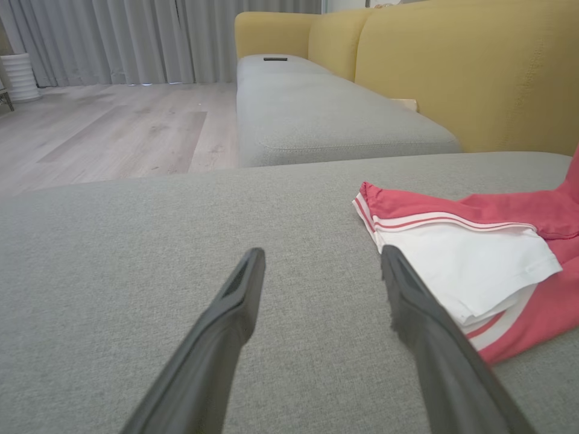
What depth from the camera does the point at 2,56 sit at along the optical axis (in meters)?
2.426

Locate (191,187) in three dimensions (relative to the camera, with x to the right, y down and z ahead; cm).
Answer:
(-12.7, -3.8, 40.1)

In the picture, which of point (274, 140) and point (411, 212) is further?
point (274, 140)

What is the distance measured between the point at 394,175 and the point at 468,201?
0.129 metres

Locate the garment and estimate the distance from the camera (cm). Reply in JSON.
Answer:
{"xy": [508, 264], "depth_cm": 22.5}

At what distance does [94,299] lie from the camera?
23.6cm

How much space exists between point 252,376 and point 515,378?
0.174m

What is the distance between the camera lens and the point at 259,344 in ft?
0.651

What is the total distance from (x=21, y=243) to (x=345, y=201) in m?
0.336

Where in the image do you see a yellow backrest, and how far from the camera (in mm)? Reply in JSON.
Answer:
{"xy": [477, 73], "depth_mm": 719}

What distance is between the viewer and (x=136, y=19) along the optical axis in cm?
312.8

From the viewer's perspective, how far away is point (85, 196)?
1.310 feet

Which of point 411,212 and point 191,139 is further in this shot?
point 191,139

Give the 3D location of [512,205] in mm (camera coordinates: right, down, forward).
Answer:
(243, -14, 295)

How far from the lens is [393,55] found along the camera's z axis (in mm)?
1162

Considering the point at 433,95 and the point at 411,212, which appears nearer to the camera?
the point at 411,212

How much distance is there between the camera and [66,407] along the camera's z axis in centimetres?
17.2

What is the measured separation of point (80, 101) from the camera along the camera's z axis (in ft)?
8.688

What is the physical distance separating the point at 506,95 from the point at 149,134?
1.807m
